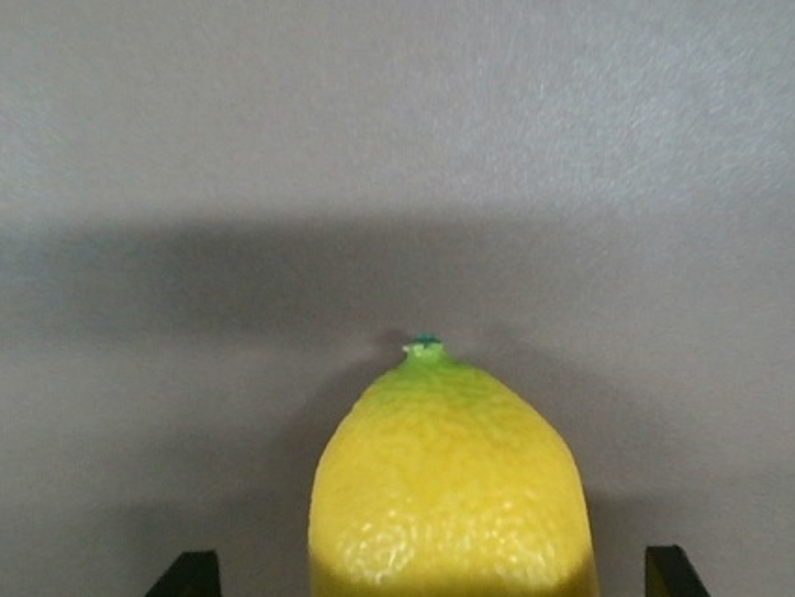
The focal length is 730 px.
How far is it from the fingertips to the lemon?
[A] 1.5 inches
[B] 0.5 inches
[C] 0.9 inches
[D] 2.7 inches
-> A
